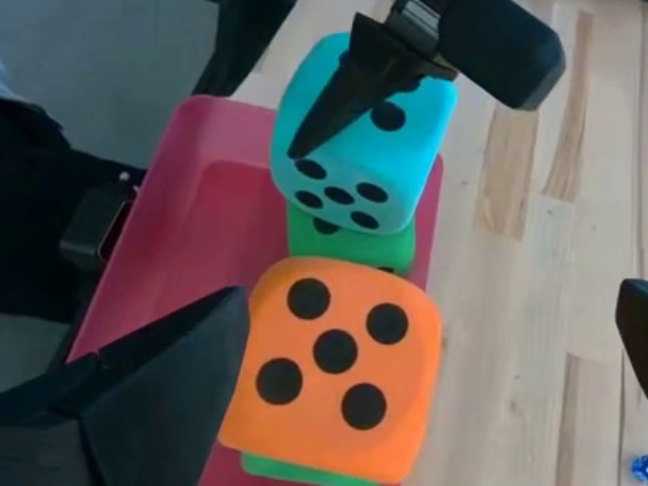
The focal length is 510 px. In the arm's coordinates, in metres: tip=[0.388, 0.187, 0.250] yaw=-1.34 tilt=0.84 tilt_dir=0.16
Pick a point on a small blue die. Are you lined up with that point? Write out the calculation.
Small blue die: at (645, 469)
Going straight down, the gripper lands at: (403, 389)
Offset right in the picture ≈ 0.181 m
Offset up in the picture ≈ -0.023 m
Picture right, in the arm's axes = (cos(yaw), sin(yaw)) = (cos(-1.34), sin(-1.34)) = (0.229, -0.973)
Picture up, in the arm's axes = (-sin(yaw), cos(yaw)) = (0.973, 0.229)
Move = offset right * picture right + offset up * picture up = 0.181 * (0.229, -0.973) + (-0.023) * (0.973, 0.229) = (0.019, -0.181) m
Goal = tip + move = (0.388, 0.187) + (0.019, -0.181) = (0.407, 0.006) m
Distance to move = sqrt(0.019^2 + (-0.181)^2) = 0.182 m
Lined up (within 0.02 m)? 0.182 >= 0.02, so no
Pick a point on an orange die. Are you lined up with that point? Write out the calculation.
Orange die: at (334, 390)
Going straight down, the gripper lands at: (403, 389)
Offset right in the picture ≈ -0.026 m
Offset up in the picture ≈ -0.001 m
Picture right, in the arm's axes = (cos(yaw), sin(yaw)) = (cos(-1.34), sin(-1.34)) = (0.229, -0.973)
Picture up, in the arm's axes = (-sin(yaw), cos(yaw)) = (0.973, 0.229)
Move = offset right * picture right + offset up * picture up = -0.026 * (0.229, -0.973) + (-0.001) * (0.973, 0.229) = (-0.007, 0.025) m
Goal = tip + move = (0.388, 0.187) + (-0.007, 0.025) = (0.381, 0.212) m
Distance to move = sqrt((-0.007)^2 + 0.025^2) = 0.026 m
Lined up (within 0.02 m)? 0.026 >= 0.02, so no
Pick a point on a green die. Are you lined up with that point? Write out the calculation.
Green die: at (316, 238)
Going straight down, the gripper lands at: (403, 389)
Offset right in the picture ≈ -0.044 m
Offset up in the picture ≈ 0.098 m
Picture right, in the arm's axes = (cos(yaw), sin(yaw)) = (cos(-1.34), sin(-1.34)) = (0.229, -0.973)
Picture up, in the arm's axes = (-sin(yaw), cos(yaw)) = (0.973, 0.229)
Move = offset right * picture right + offset up * picture up = -0.044 * (0.229, -0.973) + 0.098 * (0.973, 0.229) = (0.085, 0.065) m
Goal = tip + move = (0.388, 0.187) + (0.085, 0.065) = (0.473, 0.252) m
Distance to move = sqrt(0.085^2 + 0.065^2) = 0.107 m
Lined up (within 0.02 m)? 0.107 >= 0.02, so no
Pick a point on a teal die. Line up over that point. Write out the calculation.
Teal die: at (356, 183)
Going straight down, the gripper lands at: (403, 389)
Offset right in the picture ≈ -0.022 m
Offset up in the picture ≈ 0.100 m
Picture right, in the arm's axes = (cos(yaw), sin(yaw)) = (cos(-1.34), sin(-1.34)) = (0.229, -0.973)
Picture up, in the arm's axes = (-sin(yaw), cos(yaw)) = (0.973, 0.229)
Move = offset right * picture right + offset up * picture up = -0.022 * (0.229, -0.973) + 0.100 * (0.973, 0.229) = (0.092, 0.044) m
Goal = tip + move = (0.388, 0.187) + (0.092, 0.044) = (0.480, 0.231) m
Distance to move = sqrt(0.092^2 + 0.044^2) = 0.102 m
Lined up already (within 0.02 m)? 0.102 >= 0.02, so no
